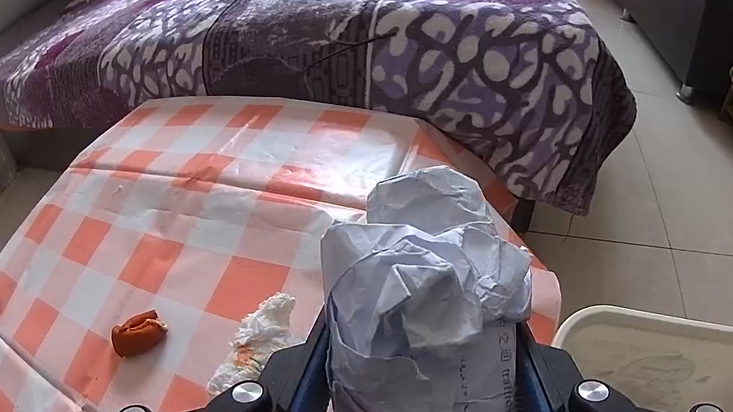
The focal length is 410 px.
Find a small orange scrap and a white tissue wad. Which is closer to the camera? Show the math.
Small orange scrap: at (131, 339), depth ≈ 23.6 cm
White tissue wad: at (426, 289), depth ≈ 7.9 cm
Depths: 7.9 < 23.6
Closer to the camera: white tissue wad
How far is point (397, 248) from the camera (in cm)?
8.5
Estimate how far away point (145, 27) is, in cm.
55.1
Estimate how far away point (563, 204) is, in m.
0.506
